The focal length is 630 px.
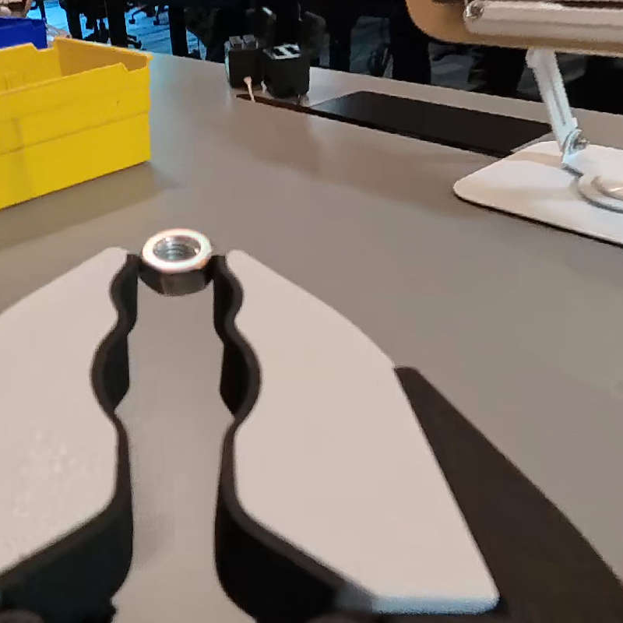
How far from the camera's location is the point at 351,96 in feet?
2.649

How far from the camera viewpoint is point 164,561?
0.242 metres

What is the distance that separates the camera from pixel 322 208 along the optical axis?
524mm

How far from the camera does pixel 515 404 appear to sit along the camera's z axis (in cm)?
33.1

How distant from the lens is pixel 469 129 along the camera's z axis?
2.256 feet

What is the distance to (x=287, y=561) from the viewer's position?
7.0cm

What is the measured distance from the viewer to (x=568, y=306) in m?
0.404

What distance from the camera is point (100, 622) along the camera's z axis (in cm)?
21.9

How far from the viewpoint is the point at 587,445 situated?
0.309 m
